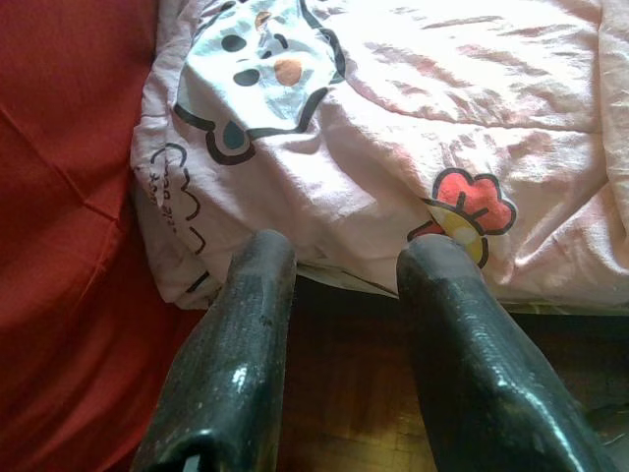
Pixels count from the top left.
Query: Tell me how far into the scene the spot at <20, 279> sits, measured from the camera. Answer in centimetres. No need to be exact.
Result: 32 cm.
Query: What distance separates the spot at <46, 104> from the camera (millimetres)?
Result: 308 mm.
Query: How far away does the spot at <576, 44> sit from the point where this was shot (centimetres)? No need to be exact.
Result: 25 cm.
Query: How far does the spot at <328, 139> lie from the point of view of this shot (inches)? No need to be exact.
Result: 12 in.
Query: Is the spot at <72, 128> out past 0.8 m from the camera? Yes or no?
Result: No.
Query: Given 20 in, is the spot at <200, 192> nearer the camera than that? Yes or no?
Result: Yes.
